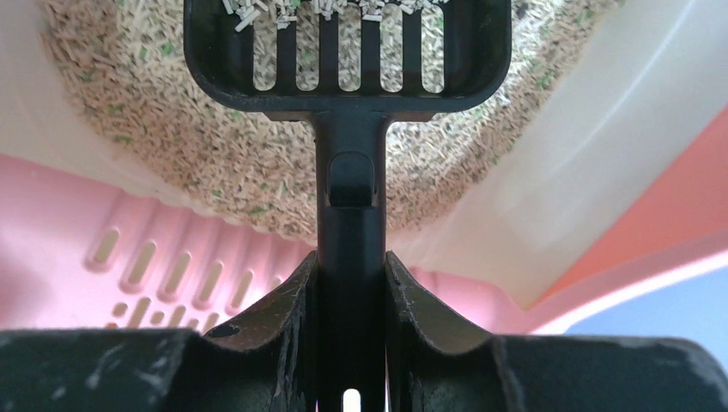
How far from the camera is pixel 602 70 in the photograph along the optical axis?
20.3cm

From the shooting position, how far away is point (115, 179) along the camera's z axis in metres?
0.188

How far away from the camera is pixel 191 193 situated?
19.8cm

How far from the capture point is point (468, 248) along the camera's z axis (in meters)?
0.266

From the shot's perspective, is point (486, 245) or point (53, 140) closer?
point (53, 140)

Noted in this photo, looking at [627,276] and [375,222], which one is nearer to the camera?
[375,222]

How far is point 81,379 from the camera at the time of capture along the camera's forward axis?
3.1 cm

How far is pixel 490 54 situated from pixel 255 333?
0.329ft

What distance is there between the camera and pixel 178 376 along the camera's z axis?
3.4 centimetres

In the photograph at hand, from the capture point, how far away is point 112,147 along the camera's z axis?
0.585 ft

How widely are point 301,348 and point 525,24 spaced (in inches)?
6.97

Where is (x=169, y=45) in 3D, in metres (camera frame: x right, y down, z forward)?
(-0.079, -0.066, 0.149)

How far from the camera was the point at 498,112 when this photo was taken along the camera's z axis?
20.1 centimetres

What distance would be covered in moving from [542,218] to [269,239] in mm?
173

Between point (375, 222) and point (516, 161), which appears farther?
point (516, 161)

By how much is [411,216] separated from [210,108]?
12.8 centimetres

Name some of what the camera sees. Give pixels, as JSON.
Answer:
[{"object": "black slotted scoop", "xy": [348, 52]}]

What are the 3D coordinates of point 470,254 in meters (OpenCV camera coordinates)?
(0.077, 0.033, 0.268)
